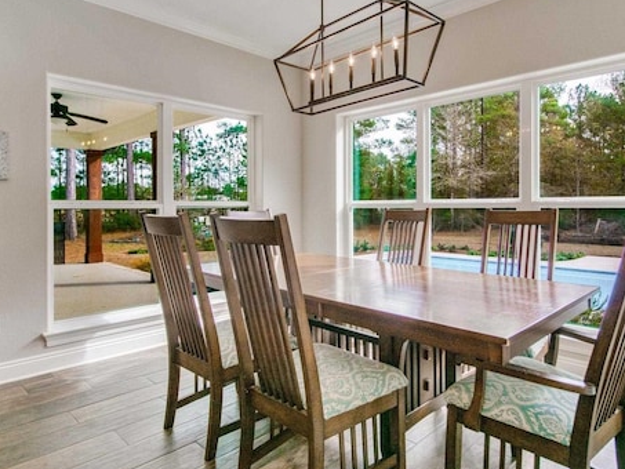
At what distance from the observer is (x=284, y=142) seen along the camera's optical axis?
4460mm

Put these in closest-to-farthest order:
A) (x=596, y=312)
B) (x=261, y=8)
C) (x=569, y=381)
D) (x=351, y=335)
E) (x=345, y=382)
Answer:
(x=569, y=381) < (x=345, y=382) < (x=351, y=335) < (x=596, y=312) < (x=261, y=8)

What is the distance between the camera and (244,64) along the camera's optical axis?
4076 millimetres

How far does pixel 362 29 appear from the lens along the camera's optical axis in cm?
370

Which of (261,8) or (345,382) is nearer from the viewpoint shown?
(345,382)

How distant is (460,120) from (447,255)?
1123mm

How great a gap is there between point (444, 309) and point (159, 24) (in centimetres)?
329

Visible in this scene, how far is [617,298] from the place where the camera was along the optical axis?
107 cm

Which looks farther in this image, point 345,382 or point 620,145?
point 620,145

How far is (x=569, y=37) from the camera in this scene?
2613mm

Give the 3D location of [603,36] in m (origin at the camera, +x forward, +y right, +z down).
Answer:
(2.46, 1.81, -1.23)

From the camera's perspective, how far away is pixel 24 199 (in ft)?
9.87

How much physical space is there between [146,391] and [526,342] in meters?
2.32

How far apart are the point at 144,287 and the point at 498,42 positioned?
11.3 feet

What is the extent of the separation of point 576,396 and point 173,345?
1.78 m

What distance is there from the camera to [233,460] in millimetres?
1931

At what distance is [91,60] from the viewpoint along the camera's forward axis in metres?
3.21

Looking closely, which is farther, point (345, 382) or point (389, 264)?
point (389, 264)

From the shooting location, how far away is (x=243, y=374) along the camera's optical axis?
1716mm

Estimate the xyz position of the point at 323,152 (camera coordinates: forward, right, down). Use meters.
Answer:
(4.39, 0.13, -0.85)

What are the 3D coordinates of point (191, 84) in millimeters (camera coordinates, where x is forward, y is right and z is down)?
(3733, -1030, -1288)

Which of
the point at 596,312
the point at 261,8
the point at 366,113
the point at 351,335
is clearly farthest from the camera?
the point at 366,113

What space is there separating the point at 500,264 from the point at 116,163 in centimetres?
299
